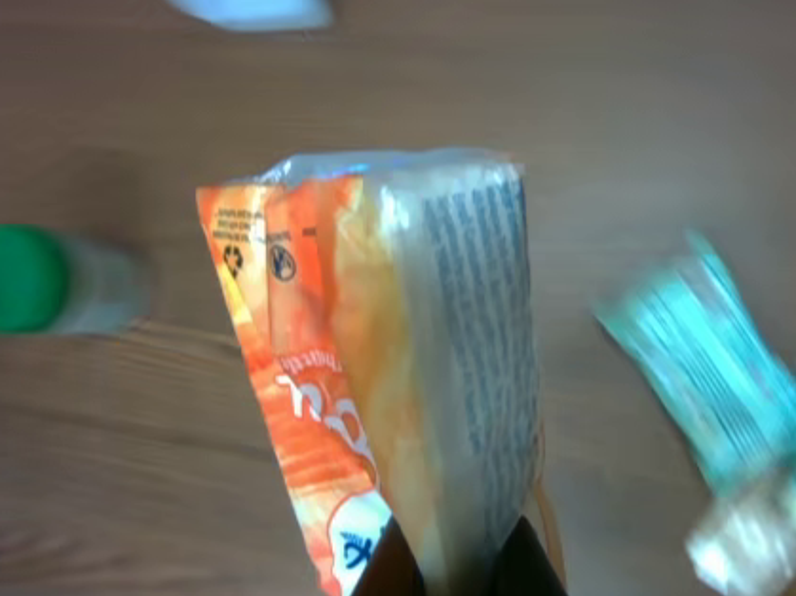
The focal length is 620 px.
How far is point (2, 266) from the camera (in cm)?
35.6
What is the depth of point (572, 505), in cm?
38.1
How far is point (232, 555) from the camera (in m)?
0.421
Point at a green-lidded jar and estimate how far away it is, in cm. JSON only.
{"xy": [38, 281], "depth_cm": 35.2}
